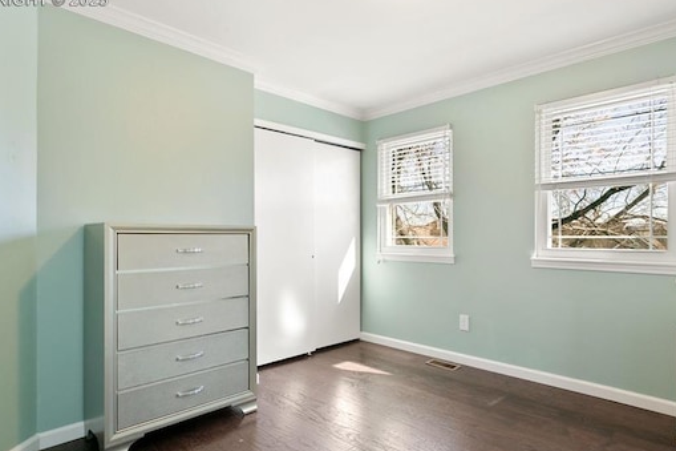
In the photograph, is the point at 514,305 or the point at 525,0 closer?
the point at 525,0

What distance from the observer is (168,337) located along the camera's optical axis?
220cm

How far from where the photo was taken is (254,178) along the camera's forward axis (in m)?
3.24

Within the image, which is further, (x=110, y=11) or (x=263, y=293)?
(x=263, y=293)

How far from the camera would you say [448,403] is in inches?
100

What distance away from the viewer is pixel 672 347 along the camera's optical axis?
7.39 ft

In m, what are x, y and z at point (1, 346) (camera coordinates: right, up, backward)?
(-1.55, -0.57, -1.97)

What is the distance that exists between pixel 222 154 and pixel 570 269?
2599mm

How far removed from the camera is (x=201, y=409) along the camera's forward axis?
90.1 inches

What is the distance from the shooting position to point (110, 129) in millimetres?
2456

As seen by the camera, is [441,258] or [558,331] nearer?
[558,331]

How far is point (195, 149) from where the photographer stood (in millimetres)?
2798

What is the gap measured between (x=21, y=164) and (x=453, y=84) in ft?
9.75

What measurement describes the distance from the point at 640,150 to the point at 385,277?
7.72 ft

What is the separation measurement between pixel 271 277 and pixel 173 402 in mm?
1408

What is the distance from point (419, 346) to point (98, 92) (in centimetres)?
308

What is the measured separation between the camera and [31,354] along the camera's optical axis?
2.13m

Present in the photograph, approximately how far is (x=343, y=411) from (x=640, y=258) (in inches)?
84.3

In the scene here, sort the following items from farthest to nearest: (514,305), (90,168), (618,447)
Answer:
(514,305) > (90,168) > (618,447)

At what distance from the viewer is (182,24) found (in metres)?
2.59

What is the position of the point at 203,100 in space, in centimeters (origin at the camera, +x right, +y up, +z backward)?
(-90, 85, -286)

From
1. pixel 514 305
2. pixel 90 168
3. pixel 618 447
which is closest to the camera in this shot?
pixel 618 447

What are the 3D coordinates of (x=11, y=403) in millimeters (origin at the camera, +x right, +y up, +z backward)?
(-1545, -853, -2004)
